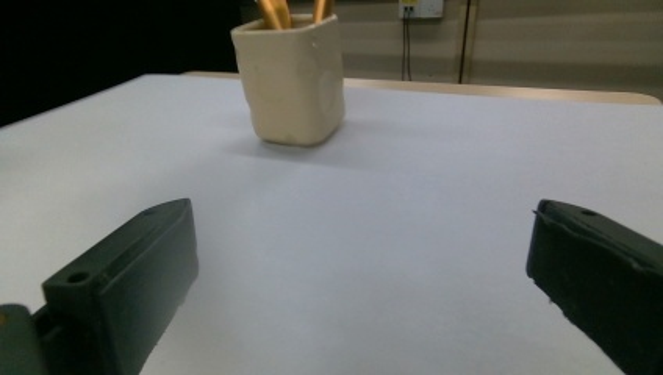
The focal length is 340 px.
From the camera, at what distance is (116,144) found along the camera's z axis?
395 millimetres

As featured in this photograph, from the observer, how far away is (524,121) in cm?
33.1

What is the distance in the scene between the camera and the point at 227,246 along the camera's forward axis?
231 millimetres

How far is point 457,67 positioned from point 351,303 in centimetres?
147.5

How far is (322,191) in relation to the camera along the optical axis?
270 millimetres

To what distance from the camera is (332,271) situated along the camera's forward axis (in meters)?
0.203

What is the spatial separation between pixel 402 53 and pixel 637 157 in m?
1.350

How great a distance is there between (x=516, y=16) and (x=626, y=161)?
1.263 m

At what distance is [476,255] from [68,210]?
1.066 ft

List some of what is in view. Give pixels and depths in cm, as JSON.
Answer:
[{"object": "cup", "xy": [290, 77], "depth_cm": 29.1}]

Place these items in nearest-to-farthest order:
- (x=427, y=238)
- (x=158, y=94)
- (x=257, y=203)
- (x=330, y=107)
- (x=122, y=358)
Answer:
(x=122, y=358)
(x=427, y=238)
(x=257, y=203)
(x=330, y=107)
(x=158, y=94)

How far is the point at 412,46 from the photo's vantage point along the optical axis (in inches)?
57.28

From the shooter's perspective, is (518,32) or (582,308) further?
(518,32)

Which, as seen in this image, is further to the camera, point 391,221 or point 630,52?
point 630,52

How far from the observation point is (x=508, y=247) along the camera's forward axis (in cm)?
20.2

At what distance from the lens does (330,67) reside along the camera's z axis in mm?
316

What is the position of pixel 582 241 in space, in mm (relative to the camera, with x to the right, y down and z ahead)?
(54, 12, 72)

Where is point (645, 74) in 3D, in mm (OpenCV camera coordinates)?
(1096, -392, 1179)
